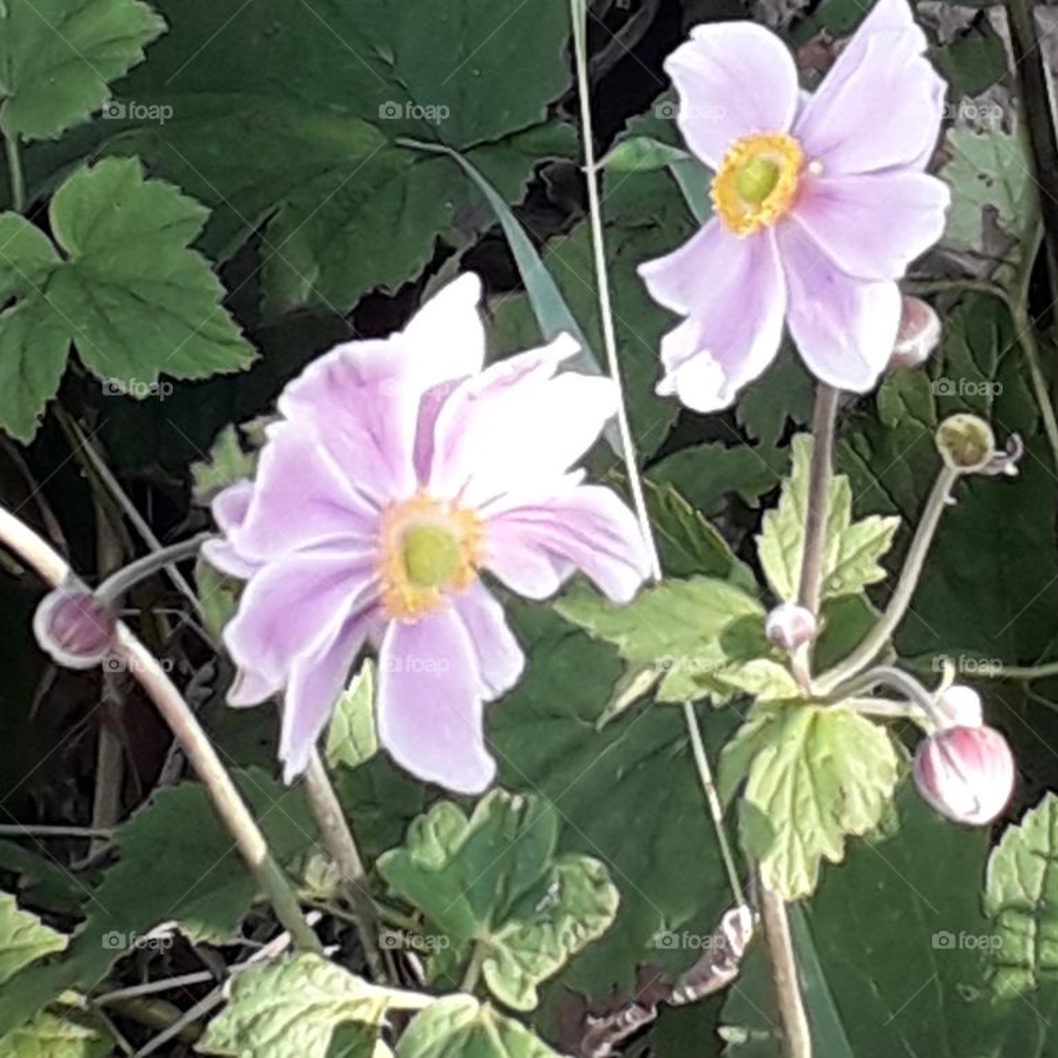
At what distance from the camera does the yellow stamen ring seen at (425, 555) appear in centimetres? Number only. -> 36.9
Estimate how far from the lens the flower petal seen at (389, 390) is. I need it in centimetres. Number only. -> 35.9
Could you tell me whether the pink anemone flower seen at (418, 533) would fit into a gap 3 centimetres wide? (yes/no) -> No
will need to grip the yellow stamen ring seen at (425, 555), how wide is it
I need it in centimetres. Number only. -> 1.6
